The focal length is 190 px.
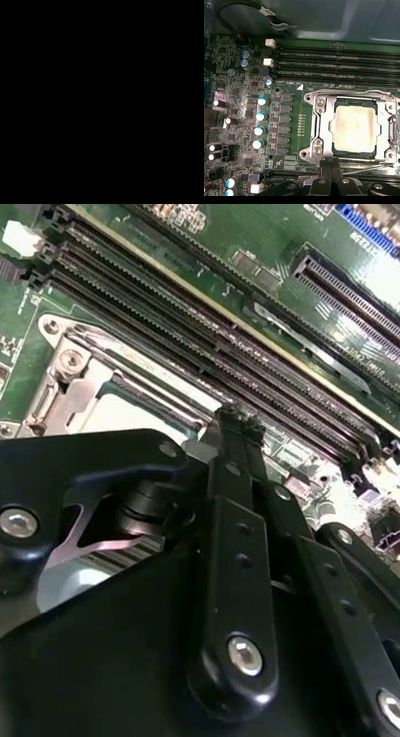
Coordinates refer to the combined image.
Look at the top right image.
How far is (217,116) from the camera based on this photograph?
19.5 cm

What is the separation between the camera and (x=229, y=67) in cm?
20.3

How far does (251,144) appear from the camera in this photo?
0.621 ft

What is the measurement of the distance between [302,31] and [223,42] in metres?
0.086

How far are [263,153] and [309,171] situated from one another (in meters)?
0.048

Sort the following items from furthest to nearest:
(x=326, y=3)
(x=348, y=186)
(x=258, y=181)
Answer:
(x=258, y=181) → (x=326, y=3) → (x=348, y=186)

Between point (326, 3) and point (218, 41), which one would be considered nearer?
point (326, 3)

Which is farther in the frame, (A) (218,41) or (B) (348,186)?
(A) (218,41)

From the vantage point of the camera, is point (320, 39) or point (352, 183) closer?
point (352, 183)

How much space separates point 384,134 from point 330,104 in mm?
59

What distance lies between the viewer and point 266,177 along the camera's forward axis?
0.569 ft

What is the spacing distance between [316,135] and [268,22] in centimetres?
11.7

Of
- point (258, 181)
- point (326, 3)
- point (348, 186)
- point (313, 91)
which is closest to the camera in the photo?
point (348, 186)

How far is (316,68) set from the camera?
192mm

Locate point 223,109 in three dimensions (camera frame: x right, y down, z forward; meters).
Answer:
(-0.079, 0.012, 0.196)

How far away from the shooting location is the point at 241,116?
194mm

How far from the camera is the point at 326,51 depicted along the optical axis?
7.62 inches

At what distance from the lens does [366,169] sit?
17.6 cm

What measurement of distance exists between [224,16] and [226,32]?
0.034 meters

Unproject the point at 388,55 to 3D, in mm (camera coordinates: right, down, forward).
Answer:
(90, -44, 188)

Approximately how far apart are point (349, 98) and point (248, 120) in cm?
10.2

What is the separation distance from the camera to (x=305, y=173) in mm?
180

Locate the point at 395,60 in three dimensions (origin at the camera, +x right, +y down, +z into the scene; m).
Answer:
(0.098, -0.039, 0.190)
